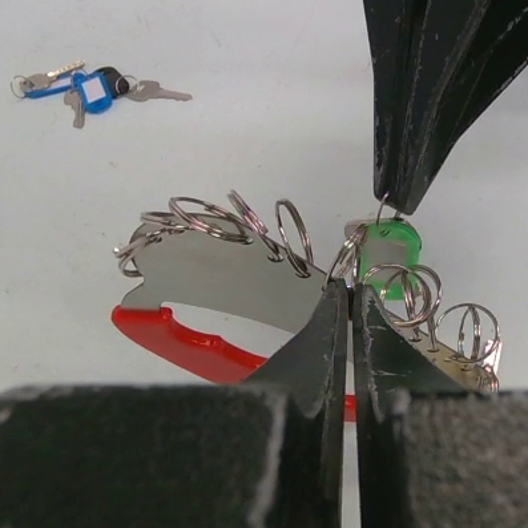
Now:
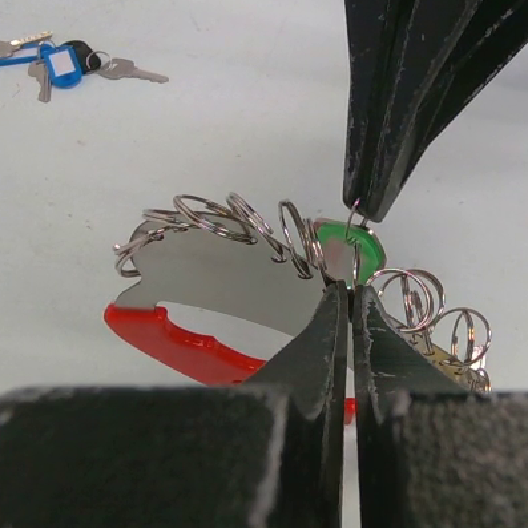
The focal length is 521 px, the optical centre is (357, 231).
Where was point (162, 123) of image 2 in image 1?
[187, 139]
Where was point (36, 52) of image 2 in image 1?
[70, 81]
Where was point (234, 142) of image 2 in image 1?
[255, 153]
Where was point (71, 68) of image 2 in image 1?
[102, 94]
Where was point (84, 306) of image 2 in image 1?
hidden
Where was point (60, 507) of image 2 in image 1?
on the gripper
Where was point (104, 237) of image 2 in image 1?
hidden
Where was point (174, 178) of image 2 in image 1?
[199, 192]
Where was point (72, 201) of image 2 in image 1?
[106, 220]
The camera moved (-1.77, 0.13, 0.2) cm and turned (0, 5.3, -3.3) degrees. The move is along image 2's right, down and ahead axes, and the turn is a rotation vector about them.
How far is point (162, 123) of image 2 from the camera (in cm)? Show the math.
In image 1: (187, 139)
Lens distortion: small
Without the rotation = (187, 139) rotated by (0, -5.3, 3.3) degrees = (138, 124)
Disparity in x = 138 - 162 = -24 px
Pixels from centre = 138 - 357 = -219 px
Depth = (focal length * move right - pixels from centre * move ahead) / disparity = (521 * (-1.77) - (-219) * 0.2) / (-24) = (-922.17 - (-43.8)) / (-24) = -878.37 / (-24) = 36.6 cm
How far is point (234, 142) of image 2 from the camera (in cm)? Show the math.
In image 1: (255, 153)
Lens distortion: small
Without the rotation = (255, 153) rotated by (0, -5.3, 3.3) degrees = (209, 144)
Disparity in x = 209 - 234 = -25 px
Pixels from centre = 209 - 357 = -148 px
Depth = (focal length * move right - pixels from centre * move ahead) / disparity = (521 * (-1.77) - (-148) * 0.2) / (-25) = (-922.17 - (-29.6)) / (-25) = -892.57 / (-25) = 35.7 cm
